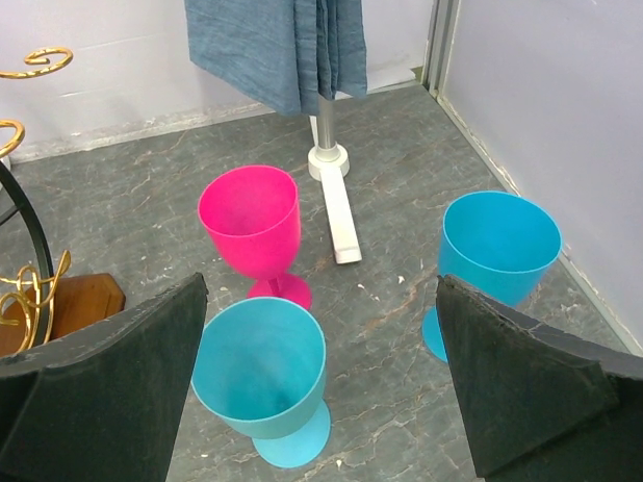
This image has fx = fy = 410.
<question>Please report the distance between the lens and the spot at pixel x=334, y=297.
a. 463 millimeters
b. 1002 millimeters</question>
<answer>a</answer>
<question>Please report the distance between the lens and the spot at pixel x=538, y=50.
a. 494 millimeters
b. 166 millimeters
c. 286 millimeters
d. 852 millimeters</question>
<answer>a</answer>
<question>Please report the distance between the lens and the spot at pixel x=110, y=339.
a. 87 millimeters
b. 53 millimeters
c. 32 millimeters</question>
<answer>a</answer>
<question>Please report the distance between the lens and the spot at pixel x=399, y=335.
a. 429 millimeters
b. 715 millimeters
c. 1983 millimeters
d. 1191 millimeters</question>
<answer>a</answer>
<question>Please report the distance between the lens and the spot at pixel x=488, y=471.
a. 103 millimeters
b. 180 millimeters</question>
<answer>a</answer>
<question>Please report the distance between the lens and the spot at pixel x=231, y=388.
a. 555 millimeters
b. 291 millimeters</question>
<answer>b</answer>
